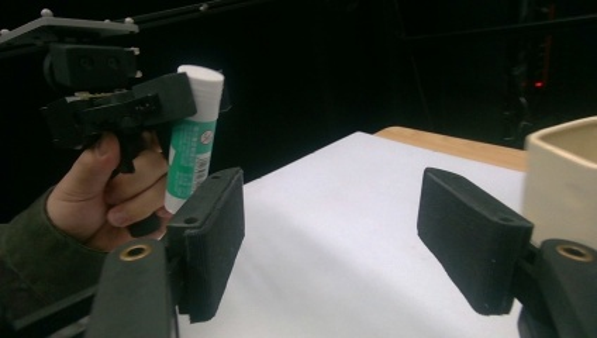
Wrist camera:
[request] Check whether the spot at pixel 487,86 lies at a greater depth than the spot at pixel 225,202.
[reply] yes
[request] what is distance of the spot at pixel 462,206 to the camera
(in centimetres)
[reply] 7.9 centimeters
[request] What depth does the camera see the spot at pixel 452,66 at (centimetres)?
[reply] 137.7 centimeters
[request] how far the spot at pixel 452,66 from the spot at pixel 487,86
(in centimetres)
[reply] 19.1 centimeters
